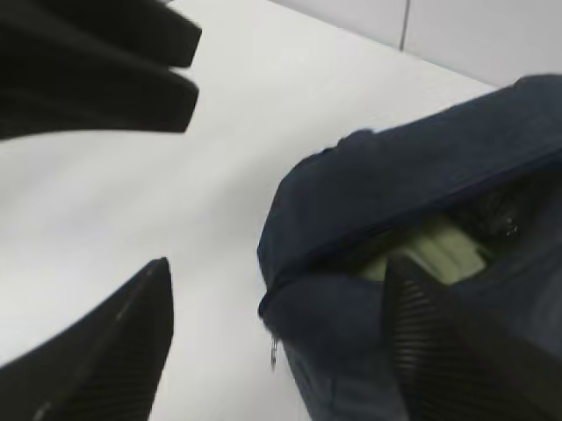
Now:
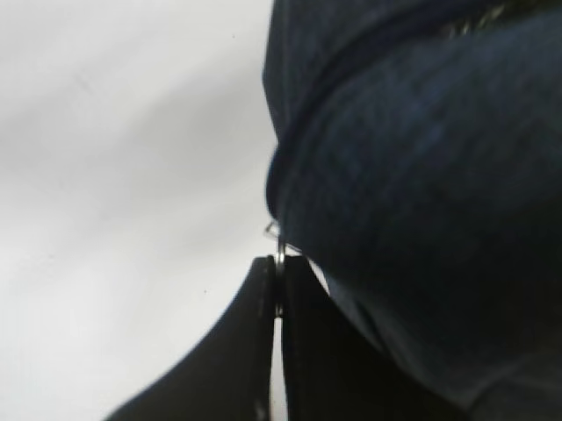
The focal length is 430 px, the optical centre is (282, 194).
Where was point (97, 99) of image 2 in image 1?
[108, 209]
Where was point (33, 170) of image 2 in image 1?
[60, 264]
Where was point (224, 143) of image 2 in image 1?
[202, 249]
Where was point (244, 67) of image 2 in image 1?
[217, 191]
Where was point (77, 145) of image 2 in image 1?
[93, 245]
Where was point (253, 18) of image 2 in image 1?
[224, 153]
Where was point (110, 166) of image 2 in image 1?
[119, 263]
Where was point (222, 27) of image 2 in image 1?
[202, 158]
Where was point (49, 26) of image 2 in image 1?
[65, 143]
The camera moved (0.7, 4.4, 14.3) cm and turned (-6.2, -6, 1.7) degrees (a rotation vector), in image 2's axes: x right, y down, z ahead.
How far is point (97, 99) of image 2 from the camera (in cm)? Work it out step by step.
Match in image 1: (108, 209)
Lens distortion: small
Corrected for the turn = (108, 209) rotated by (6.2, 6, -1.7) degrees = (158, 167)
Shift in y = 167 - 99 = 68 px
Pixels from centre = 167 - 194 = -27 px
Depth = (focal length · move down - pixels from centre · move ahead) / shift = (430 · 4.4 - (-27) · 14.3) / 68 = (1892 - (-386.1)) / 68 = 2278.1 / 68 = 33.5 cm
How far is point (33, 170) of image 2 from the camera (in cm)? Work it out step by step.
Match in image 1: (60, 264)
Lens distortion: small
Corrected for the turn = (60, 264) rotated by (6.2, 6, -1.7) degrees = (118, 220)
Shift in x = 118 - 33 = 85 px
Pixels from centre = 118 - 282 = -164 px
Depth = (focal length · move right - pixels from centre · move ahead) / shift = (430 · 0.7 - (-164) · 14.3) / 85 = (301 - (-2345.2)) / 85 = 2646.2 / 85 = 31.1 cm
